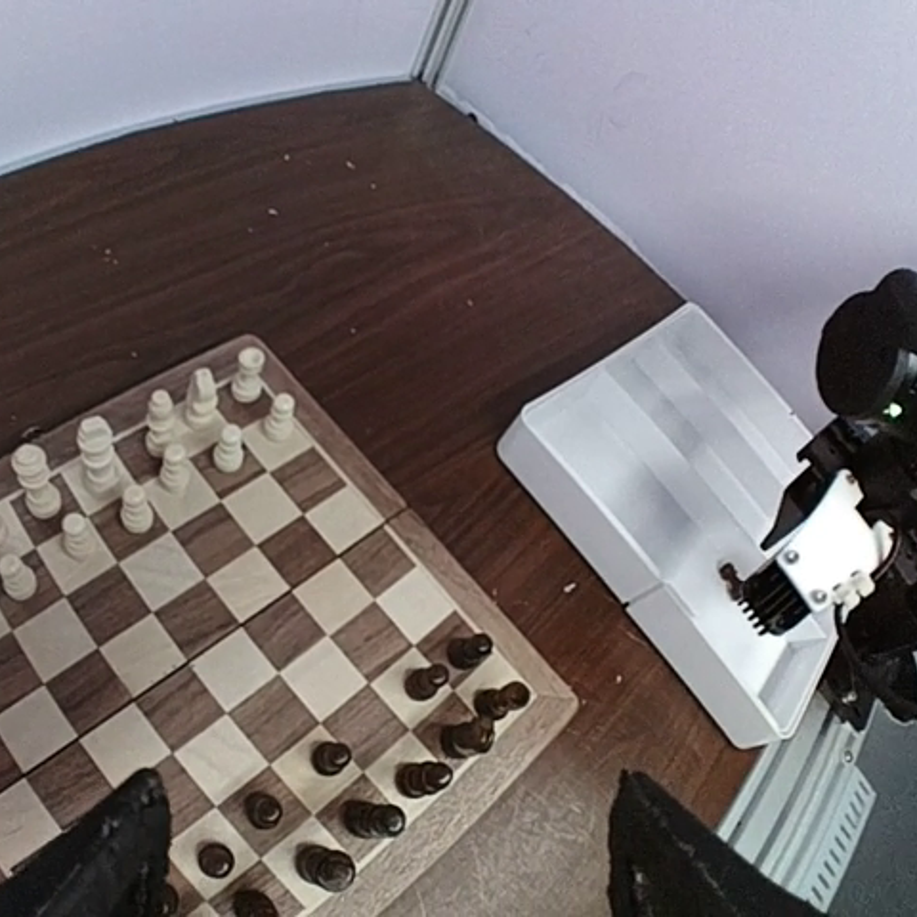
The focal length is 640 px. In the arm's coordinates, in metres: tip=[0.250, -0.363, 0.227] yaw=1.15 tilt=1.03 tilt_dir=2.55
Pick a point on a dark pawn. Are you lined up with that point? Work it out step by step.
Dark pawn: pixel (323, 868)
Spot straight below the gripper: (270, 832)
Error right in the picture ≈ 0.022 m
Error up in the picture ≈ -0.014 m
Picture right, in the arm's axes = (cos(yaw), sin(yaw)) = (cos(1.15), sin(1.15)) = (0.408, 0.913)
Picture up, in the arm's axes = (-sin(yaw), cos(yaw)) = (-0.913, 0.408)
Move = error right × picture right + error up × picture up = 0.022 × (0.408, 0.913) + (-0.014) × (-0.913, 0.408) = (0.022, 0.014) m
New position = tip + move = (0.250, -0.363) + (0.022, 0.014) = (0.272, -0.349) m
Distance to move = √(0.022² + 0.014²) = 0.026 m
Lined up (within 0.02 m)? 0.026 ≥ 0.02, so no
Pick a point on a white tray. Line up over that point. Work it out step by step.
White tray: pixel (660, 457)
Spot straight below the gripper: (270, 832)
Error right in the picture ≈ 0.267 m
Error up in the picture ≈ 0.258 m
Picture right, in the arm's axes = (cos(yaw), sin(yaw)) = (cos(1.15), sin(1.15)) = (0.408, 0.913)
Picture up, in the arm's axes = (-sin(yaw), cos(yaw)) = (-0.913, 0.408)
Move = error right × picture right + error up × picture up = 0.267 × (0.408, 0.913) + 0.258 × (-0.913, 0.408) = (-0.127, 0.349) m
New position = tip + move = (0.250, -0.363) + (-0.127, 0.349) = (0.123, -0.014) m
Distance to move = √((-0.127)² + 0.349²) = 0.371 m
Lined up already (within 0.02 m)? 0.371 ≥ 0.02, so no
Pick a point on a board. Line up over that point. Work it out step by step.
Board: pixel (247, 631)
Spot straight below the gripper: (270, 832)
Error right in the picture ≈ -0.018 m
Error up in the picture ≈ 0.092 m
Picture right, in the arm's axes = (cos(yaw), sin(yaw)) = (cos(1.15), sin(1.15)) = (0.408, 0.913)
Picture up, in the arm's axes = (-sin(yaw), cos(yaw)) = (-0.913, 0.408)
Move = error right × picture right + error up × picture up = -0.018 × (0.408, 0.913) + 0.092 × (-0.913, 0.408) = (-0.091, 0.021) m
New position = tip + move = (0.250, -0.363) + (-0.091, 0.021) = (0.159, -0.342) m
Distance to move = √((-0.091)² + 0.021²) = 0.093 m
Lined up already (within 0.02 m)? 0.093 ≥ 0.02, so no
